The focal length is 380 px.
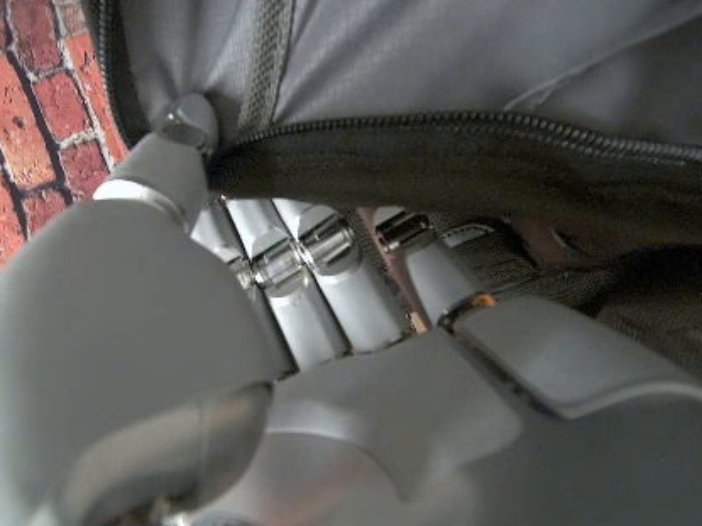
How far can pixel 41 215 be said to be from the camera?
1.532 ft

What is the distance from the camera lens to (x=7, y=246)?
17.55 inches

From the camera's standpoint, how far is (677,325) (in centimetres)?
16.7

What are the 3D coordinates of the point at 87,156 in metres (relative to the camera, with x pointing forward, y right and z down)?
(0.498, -0.392, -0.147)

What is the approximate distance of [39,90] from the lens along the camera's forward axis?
1.569 ft

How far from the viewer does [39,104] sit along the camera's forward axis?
0.478 meters

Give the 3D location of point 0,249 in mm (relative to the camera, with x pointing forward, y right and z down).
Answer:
(443, -487, -18)

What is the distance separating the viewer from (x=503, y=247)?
200 millimetres

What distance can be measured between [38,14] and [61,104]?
0.520ft

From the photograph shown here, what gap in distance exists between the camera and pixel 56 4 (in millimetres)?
532

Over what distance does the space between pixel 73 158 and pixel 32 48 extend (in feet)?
0.514

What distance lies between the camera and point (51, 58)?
1.579ft

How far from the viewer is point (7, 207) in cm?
45.3

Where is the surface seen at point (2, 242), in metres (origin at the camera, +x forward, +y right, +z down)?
(0.445, -0.487, -0.027)
